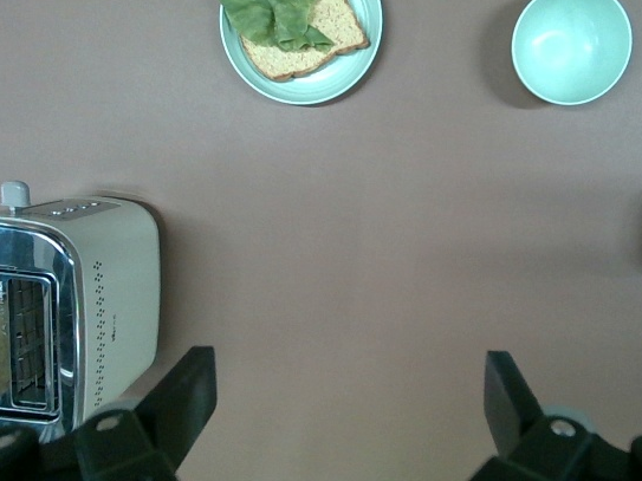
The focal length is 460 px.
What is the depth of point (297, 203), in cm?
61.3
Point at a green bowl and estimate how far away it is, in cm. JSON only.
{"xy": [571, 34], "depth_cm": 55.5}
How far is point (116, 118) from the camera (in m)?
0.607
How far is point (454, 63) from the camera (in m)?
0.578
